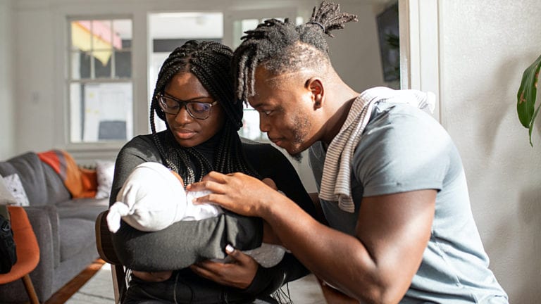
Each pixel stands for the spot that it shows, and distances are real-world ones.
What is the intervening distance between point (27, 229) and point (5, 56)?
4.12 meters

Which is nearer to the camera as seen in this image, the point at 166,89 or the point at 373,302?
the point at 373,302

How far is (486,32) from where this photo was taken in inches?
69.9

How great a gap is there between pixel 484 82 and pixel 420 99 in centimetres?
74

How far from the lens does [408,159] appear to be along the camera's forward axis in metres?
0.92

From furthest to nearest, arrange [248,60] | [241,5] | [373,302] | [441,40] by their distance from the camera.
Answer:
1. [241,5]
2. [441,40]
3. [248,60]
4. [373,302]

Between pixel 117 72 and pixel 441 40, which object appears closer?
pixel 441 40

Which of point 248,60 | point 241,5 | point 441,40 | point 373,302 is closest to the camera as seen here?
point 373,302

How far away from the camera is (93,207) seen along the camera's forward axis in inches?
179

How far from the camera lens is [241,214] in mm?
1011

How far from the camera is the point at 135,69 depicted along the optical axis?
615cm

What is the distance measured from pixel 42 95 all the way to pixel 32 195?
86.7 inches

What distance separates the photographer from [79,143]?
20.4 feet

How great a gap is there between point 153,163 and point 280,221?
273 millimetres

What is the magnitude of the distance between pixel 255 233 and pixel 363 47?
140 centimetres

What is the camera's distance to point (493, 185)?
5.94 feet

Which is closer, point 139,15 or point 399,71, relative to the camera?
point 399,71

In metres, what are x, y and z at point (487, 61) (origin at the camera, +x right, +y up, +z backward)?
(0.77, 0.32, -1.79)

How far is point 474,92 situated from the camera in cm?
179

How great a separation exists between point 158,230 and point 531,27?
1.52m

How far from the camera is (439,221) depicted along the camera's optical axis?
3.47ft

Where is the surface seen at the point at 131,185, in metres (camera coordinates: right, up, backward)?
(-0.25, -0.06, -0.93)

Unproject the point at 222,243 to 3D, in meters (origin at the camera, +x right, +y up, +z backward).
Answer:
(-0.10, -0.18, -1.02)
